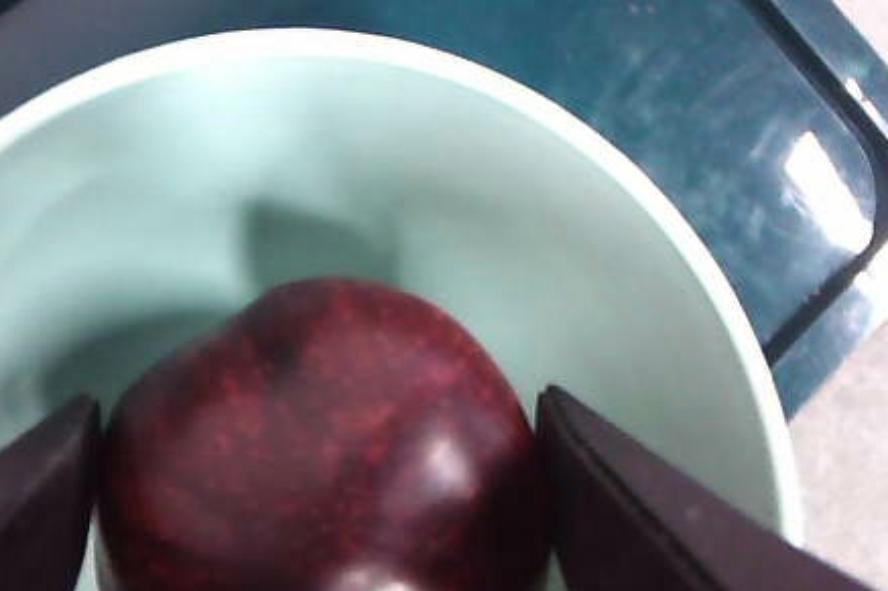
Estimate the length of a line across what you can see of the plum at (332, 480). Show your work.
True size ≈ 5.1 cm
Edges: (100, 480), (541, 480)
Apparent size = 541 - 100 = 441 px
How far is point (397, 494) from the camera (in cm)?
9.6
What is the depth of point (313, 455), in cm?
9.7
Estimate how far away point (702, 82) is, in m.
0.19
